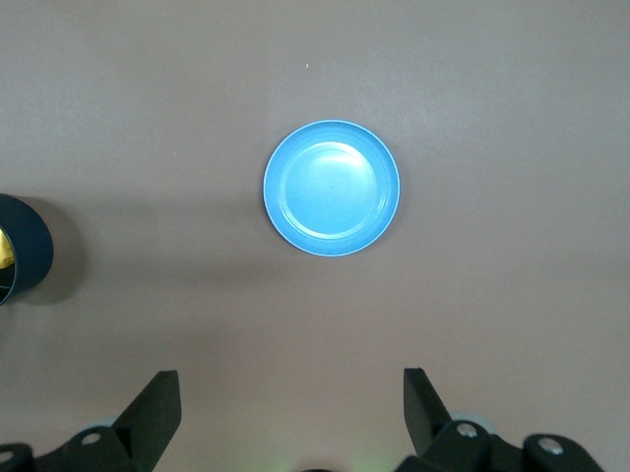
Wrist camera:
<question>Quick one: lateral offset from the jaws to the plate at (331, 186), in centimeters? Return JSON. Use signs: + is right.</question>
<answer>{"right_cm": 3.6}</answer>
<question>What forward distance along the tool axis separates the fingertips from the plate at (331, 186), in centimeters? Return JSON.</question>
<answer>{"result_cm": 41.7}</answer>
